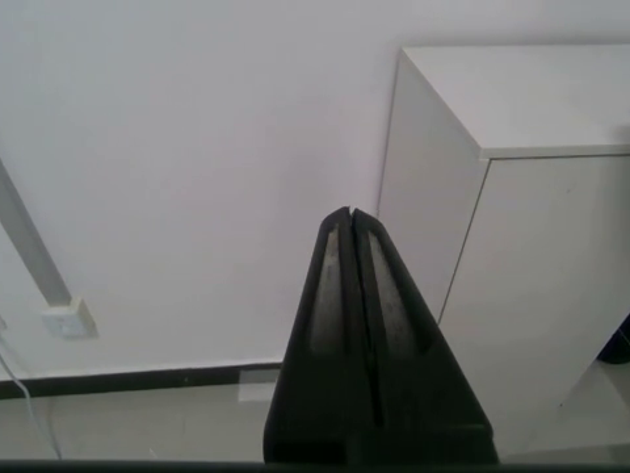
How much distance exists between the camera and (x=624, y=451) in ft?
2.659

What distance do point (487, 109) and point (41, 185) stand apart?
1.914 feet

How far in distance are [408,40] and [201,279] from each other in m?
0.498

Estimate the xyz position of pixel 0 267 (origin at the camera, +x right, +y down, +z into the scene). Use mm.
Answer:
(-509, 50, 693)

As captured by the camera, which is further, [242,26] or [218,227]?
[218,227]

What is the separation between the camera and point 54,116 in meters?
0.543

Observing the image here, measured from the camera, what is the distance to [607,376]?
2.776 feet

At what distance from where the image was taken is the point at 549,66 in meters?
0.471

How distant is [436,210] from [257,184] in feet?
0.968

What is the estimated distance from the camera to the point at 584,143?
330 millimetres

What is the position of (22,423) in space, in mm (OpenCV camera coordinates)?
(-613, 393, 895)

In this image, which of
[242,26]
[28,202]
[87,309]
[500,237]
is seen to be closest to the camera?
[500,237]

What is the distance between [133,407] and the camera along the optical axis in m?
0.920

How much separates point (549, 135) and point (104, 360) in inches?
34.87

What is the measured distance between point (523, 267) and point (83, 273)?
66.4 centimetres

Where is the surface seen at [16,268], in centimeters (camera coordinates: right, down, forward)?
(-48.4, 5.2, 69.4)

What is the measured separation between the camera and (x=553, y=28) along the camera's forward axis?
0.537m

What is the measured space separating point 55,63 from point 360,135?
384 millimetres

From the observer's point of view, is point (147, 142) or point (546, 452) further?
point (546, 452)

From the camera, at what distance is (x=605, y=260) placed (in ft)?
1.382

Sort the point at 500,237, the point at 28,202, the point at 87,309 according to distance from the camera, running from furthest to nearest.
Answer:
the point at 87,309, the point at 28,202, the point at 500,237

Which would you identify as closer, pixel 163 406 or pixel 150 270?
pixel 150 270

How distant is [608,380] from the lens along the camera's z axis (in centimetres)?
84.2
